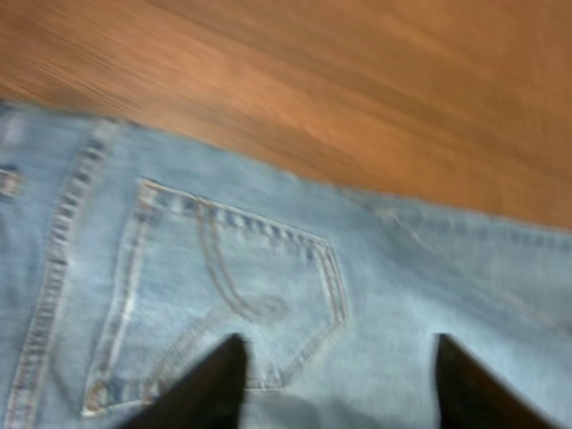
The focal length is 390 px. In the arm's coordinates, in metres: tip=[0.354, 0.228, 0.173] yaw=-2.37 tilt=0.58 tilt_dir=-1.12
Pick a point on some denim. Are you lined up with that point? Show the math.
Denim: pixel (149, 246)
Spot straight below the gripper: (287, 284)
Gap right in the image ≈ -0.092 m
Gap up in the image ≈ 0.026 m
Image right, in the arm's axes = (cos(yaw), sin(yaw)) = (cos(-2.37), sin(-2.37)) = (-0.717, -0.697)
Image up, in the arm's axes = (-sin(yaw), cos(yaw)) = (0.697, -0.717)
Move = gap right * image right + gap up * image up = -0.092 * (-0.717, -0.697) + 0.026 * (0.697, -0.717) = (0.084, 0.045) m
Target = tip + move = (0.354, 0.228) + (0.084, 0.045) = (0.438, 0.273) m
Length of the move = sqrt(0.084^2 + 0.045^2) = 0.095 m
Lined up (within 0.02 m)? 0.095 >= 0.02, so no
